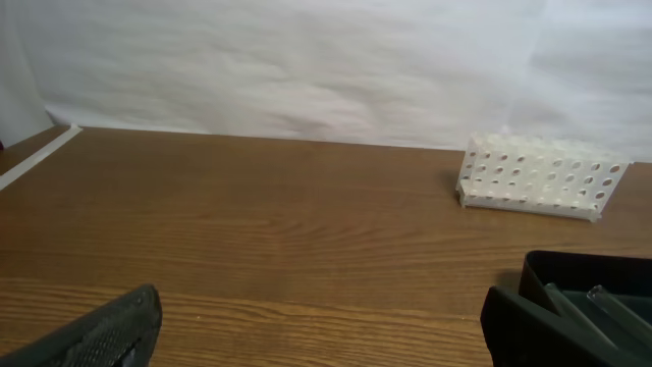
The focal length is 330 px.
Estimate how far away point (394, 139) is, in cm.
62.7
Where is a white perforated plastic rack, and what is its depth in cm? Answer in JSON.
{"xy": [535, 174], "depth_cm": 43.9}
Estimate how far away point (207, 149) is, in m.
0.59
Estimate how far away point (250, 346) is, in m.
0.27
